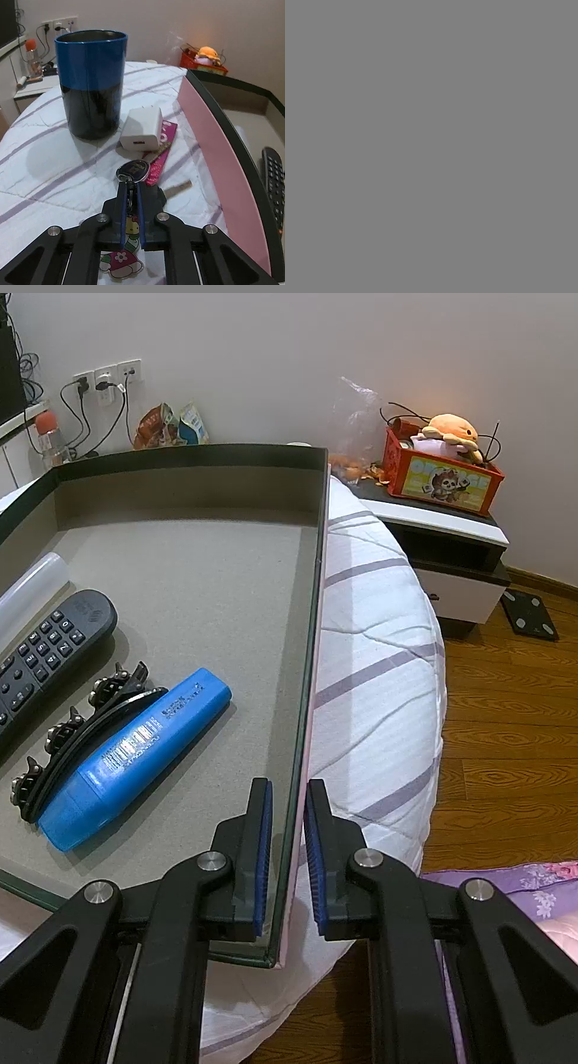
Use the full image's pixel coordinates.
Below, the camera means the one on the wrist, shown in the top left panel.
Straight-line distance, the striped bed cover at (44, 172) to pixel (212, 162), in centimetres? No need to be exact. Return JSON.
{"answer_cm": 18}

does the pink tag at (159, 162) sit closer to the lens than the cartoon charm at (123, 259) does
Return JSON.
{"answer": false}

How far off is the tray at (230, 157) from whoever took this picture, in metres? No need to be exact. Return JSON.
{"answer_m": 0.14}

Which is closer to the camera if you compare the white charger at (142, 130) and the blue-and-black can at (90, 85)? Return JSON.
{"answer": "blue-and-black can"}

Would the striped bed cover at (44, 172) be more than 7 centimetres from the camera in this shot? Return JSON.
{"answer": true}

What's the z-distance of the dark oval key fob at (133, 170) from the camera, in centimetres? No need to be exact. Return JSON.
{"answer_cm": 14}

